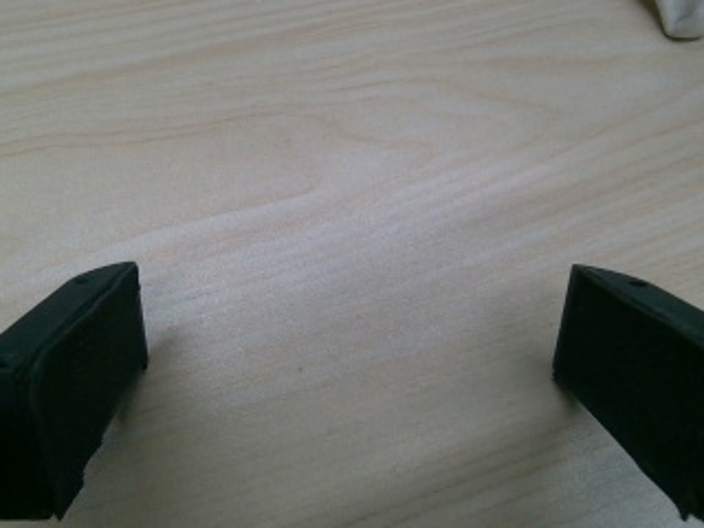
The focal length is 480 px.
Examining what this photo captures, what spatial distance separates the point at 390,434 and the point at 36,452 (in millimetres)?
64

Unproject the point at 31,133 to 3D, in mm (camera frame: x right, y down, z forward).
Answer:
(-89, -36, 124)

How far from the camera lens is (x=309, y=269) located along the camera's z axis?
0.113m

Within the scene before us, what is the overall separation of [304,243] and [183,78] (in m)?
0.066

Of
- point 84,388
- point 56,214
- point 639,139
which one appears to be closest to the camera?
point 84,388

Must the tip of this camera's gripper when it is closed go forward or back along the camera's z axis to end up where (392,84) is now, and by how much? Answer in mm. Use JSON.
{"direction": "forward", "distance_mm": 27}

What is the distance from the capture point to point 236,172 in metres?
0.123

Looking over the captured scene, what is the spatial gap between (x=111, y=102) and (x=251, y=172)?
49 mm

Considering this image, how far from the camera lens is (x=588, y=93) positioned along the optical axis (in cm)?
14.5

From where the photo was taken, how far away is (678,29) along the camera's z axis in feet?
0.518

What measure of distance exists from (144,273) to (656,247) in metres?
0.124

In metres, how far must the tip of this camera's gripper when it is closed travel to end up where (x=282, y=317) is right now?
0.017

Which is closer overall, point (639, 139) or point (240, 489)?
point (240, 489)

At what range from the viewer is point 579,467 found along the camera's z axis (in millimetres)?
98

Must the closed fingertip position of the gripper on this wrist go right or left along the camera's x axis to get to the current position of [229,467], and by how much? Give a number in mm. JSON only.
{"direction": "left", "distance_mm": 23}

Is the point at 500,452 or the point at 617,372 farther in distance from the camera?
the point at 500,452

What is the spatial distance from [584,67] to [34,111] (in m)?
0.162

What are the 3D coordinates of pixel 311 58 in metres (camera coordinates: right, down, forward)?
(-0.013, -0.062, 0.144)

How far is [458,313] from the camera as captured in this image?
0.363 feet

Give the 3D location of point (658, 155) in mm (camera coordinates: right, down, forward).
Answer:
(82, -29, 136)

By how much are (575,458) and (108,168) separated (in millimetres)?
128

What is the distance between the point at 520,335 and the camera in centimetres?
11.0

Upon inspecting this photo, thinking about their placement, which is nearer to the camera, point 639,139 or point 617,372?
point 617,372

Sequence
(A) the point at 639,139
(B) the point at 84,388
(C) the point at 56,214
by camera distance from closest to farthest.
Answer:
(B) the point at 84,388 < (C) the point at 56,214 < (A) the point at 639,139

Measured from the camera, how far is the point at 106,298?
7.5 centimetres

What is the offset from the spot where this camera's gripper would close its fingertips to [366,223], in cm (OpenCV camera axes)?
(0.4, -1.8, 0.6)

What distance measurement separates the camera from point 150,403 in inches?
3.78
